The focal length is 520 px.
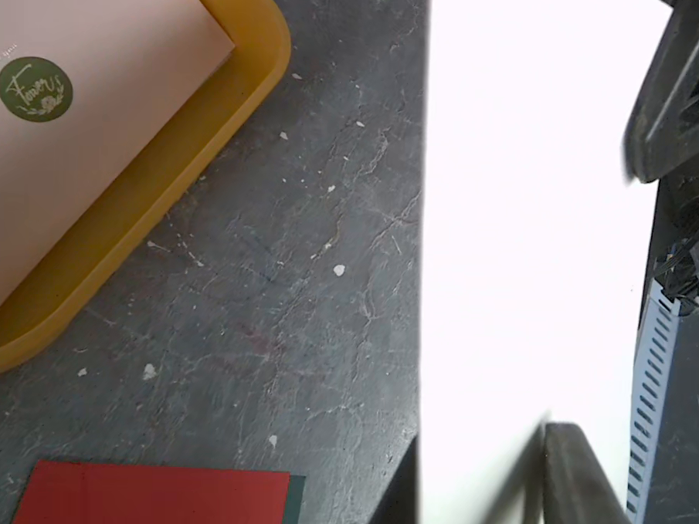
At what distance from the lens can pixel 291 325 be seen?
0.344m

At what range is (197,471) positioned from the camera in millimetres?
308

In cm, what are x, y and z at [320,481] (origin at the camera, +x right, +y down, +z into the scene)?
(-1.0, 11.0, 32.3)

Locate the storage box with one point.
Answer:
(246, 79)

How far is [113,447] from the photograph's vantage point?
30.4cm

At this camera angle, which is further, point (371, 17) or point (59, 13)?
point (371, 17)

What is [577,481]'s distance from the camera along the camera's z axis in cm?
7.8

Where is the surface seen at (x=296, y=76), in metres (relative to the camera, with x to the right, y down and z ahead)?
(-0.038, -0.131, 0.400)

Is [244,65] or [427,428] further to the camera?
[244,65]

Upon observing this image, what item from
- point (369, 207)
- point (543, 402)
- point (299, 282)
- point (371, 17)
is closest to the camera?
point (543, 402)

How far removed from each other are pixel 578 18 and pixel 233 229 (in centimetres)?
29.6

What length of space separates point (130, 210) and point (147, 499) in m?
0.137

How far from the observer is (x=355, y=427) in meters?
0.336

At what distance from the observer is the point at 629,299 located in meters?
0.119

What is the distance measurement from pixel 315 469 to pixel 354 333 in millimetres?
73

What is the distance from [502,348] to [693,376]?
1.504 feet

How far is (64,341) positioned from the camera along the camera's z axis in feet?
1.020

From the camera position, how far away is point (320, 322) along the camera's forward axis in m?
0.349
